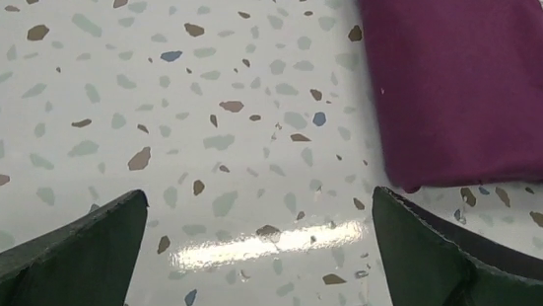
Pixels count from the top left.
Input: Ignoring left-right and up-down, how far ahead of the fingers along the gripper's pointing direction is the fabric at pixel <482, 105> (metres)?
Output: 0.153
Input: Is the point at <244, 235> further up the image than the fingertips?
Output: no
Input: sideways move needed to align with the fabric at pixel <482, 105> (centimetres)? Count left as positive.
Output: -18.0
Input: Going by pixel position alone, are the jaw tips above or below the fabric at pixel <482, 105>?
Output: below
